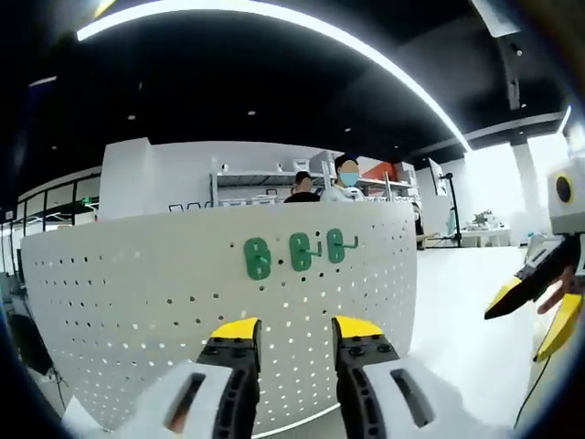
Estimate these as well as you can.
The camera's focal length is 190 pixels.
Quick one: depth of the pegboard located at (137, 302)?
14.1 cm or so.
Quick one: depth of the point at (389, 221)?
30.2 cm or so.
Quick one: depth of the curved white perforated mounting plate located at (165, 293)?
15.7 cm or so.
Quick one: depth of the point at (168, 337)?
15.2 cm or so.
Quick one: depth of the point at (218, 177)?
209.1 cm or so.
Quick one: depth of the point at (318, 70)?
160.1 cm or so.
